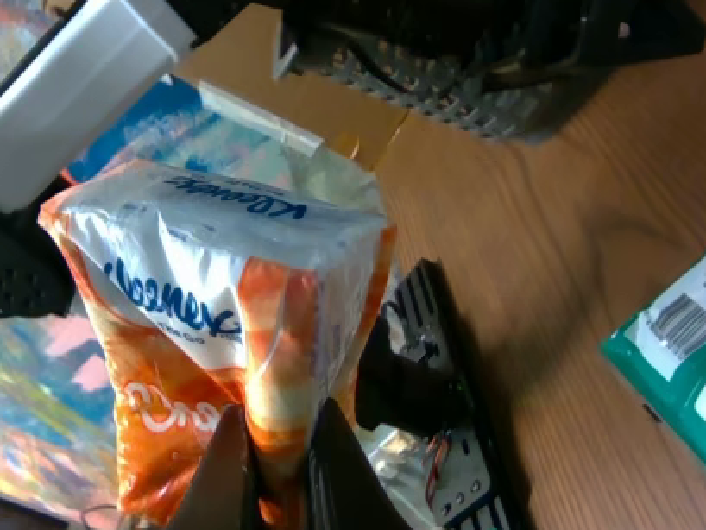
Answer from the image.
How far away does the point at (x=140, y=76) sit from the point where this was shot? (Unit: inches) 11.7 inches from the camera.
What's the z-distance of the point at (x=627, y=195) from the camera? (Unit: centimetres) 47.7 centimetres or so.
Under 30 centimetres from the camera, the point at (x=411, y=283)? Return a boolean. false
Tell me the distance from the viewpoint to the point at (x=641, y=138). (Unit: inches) 19.2 inches from the camera.
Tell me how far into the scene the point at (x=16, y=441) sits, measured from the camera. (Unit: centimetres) The depth is 145.4 centimetres.
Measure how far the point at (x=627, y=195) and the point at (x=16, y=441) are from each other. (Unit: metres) Close to 1.607 metres.
